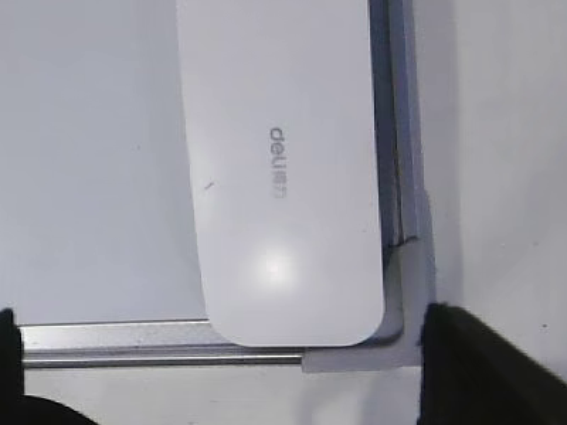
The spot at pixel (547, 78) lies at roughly 25.4 centimeters from the camera.
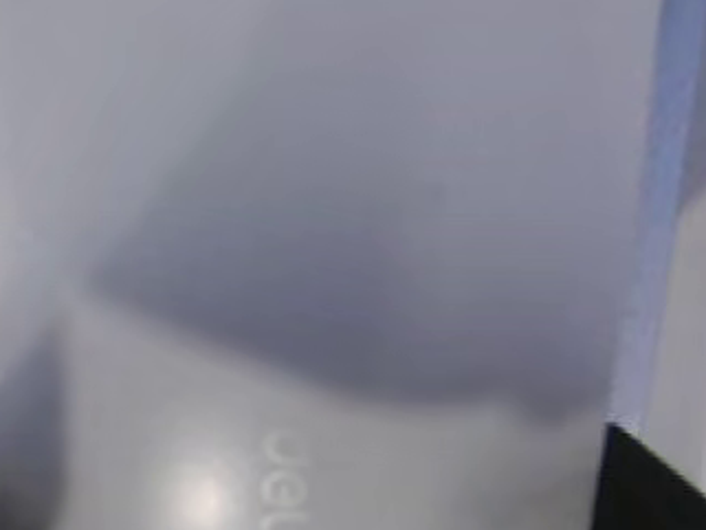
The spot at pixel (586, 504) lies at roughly 10.9 centimeters from the camera.
